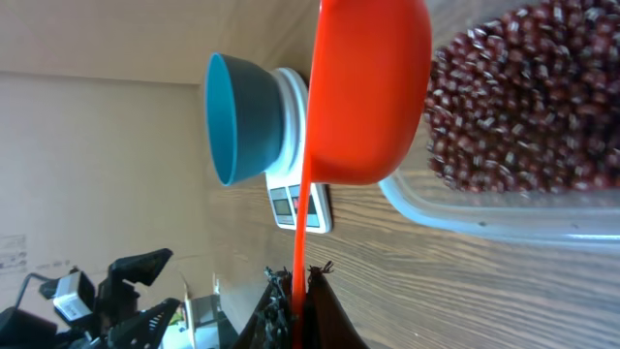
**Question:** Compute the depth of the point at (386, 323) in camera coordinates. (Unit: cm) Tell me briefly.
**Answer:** About 30.2 cm from the camera.

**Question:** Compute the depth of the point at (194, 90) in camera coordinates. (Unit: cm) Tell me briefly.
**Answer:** About 114.5 cm from the camera.

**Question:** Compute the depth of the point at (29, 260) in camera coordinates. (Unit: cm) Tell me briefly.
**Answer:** About 90.5 cm from the camera.

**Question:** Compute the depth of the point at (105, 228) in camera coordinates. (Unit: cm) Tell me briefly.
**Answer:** About 100.0 cm from the camera.

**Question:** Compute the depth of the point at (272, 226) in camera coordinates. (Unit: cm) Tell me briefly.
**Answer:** About 56.3 cm from the camera.

